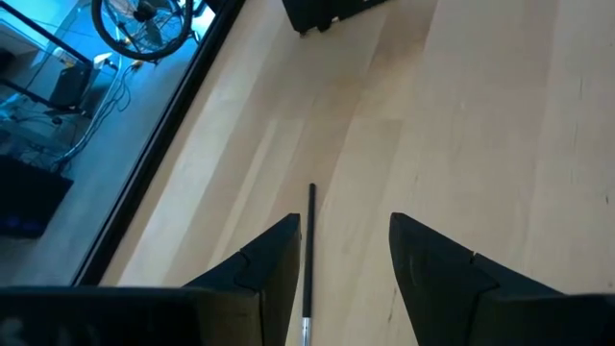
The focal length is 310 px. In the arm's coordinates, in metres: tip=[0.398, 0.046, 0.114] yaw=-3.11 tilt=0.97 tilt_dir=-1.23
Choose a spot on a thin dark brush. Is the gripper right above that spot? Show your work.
Thin dark brush: at (308, 252)
Spot straight below the gripper: (402, 294)
Error right in the image ~ -0.067 m
Error up in the image ~ 0.037 m
Image right, in the arm's axes = (cos(yaw), sin(yaw)) = (cos(-3.11), sin(-3.11)) = (-1.000, -0.032)
Image up, in the arm's axes = (-sin(yaw), cos(yaw)) = (0.032, -1.000)
Move = error right * image right + error up * image up = -0.067 * (-1.000, -0.032) + 0.037 * (0.032, -1.000) = (0.068, -0.035) m
Target = tip + move = (0.398, 0.046) + (0.068, -0.035) = (0.466, 0.011) m
Length of the move = sqrt(0.068**2 + (-0.035)**2) = 0.076 m
Lined up (within 0.02 m)? 0.076 >= 0.02, so no
